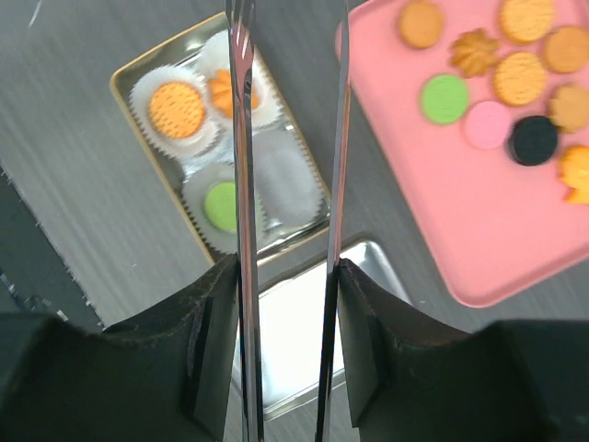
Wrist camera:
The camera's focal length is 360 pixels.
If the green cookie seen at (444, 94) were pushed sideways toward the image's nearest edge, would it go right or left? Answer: right
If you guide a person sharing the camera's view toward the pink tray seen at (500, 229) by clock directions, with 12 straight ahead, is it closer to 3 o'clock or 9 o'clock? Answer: 3 o'clock
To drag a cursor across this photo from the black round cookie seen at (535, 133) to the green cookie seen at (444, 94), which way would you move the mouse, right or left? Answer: left
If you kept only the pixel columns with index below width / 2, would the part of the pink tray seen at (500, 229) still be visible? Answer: no
